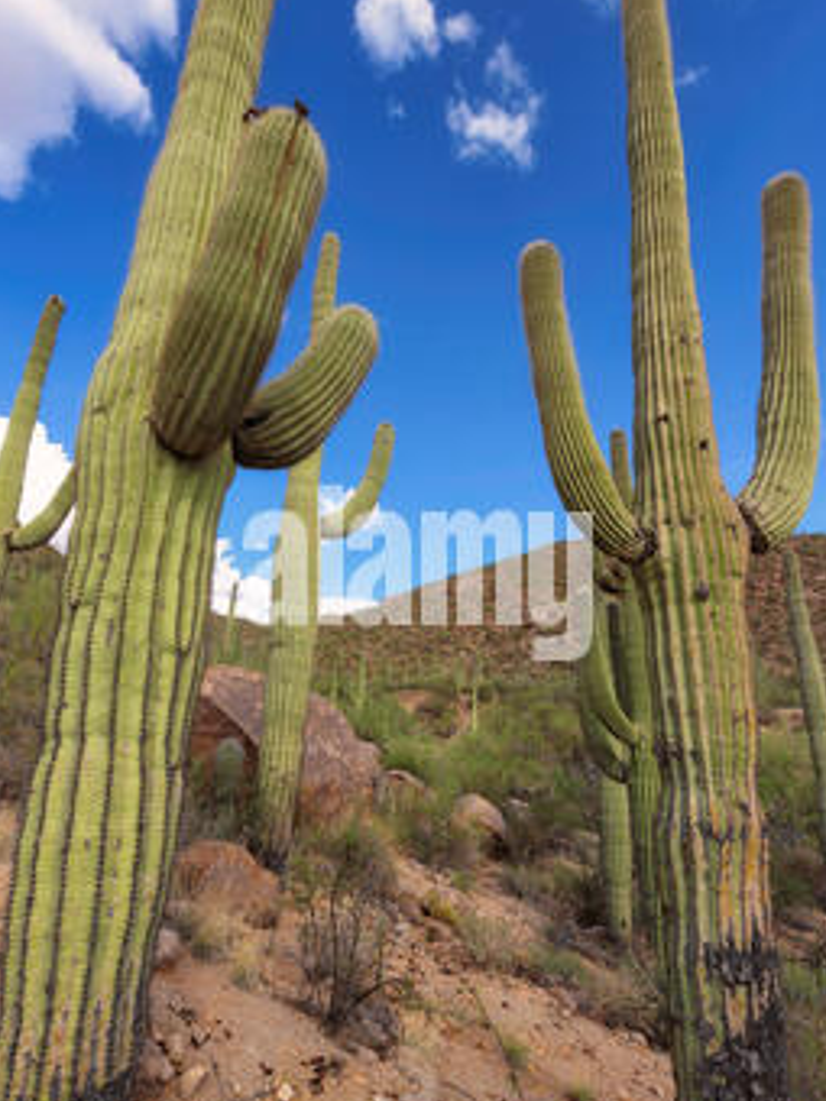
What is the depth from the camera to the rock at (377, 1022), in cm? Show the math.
Edge pixels: (351, 1013), (400, 1040)
True size across the line of sight ~ 26.6 cm
Apparent size = sqrt((400 - 351)**2 + (1040 - 1013)**2) = 56 px
Focal length ~ 720 px
Depth = focal length * true size / apparent size = 720 * 26.6 / 56 = 342.0 cm
